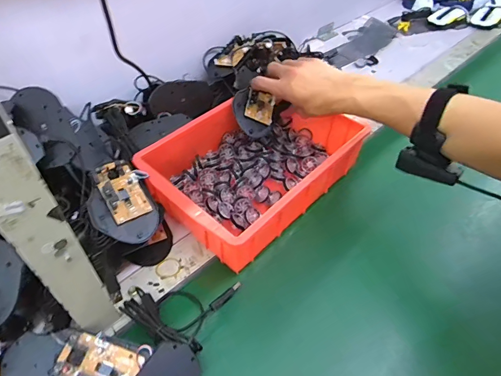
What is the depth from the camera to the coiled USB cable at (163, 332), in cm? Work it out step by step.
Edge pixels: (120, 305), (230, 299)
Real size across the view ≈ 12.5 cm
Size in pixels = √((230 - 120)² + (305 - 299)²) = 110 px
Focal length ≈ 360 px
Depth = focal length · real size / size in pixels = 360 · 12.5 / 110 = 40.9 cm
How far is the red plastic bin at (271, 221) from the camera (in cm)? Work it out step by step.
Edge pixels: (218, 259), (367, 124)
Real size across the view ≈ 29.5 cm
Size in pixels = √((367 - 218)² + (259 - 124)²) = 201 px
Depth = focal length · real size / size in pixels = 360 · 29.5 / 201 = 52.8 cm
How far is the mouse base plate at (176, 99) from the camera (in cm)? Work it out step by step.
Edge pixels: (148, 99), (213, 101)
Real size across the view ≈ 10.9 cm
Size in pixels = √((213 - 148)² + (101 - 99)²) = 65 px
Depth = focal length · real size / size in pixels = 360 · 10.9 / 65 = 60.4 cm
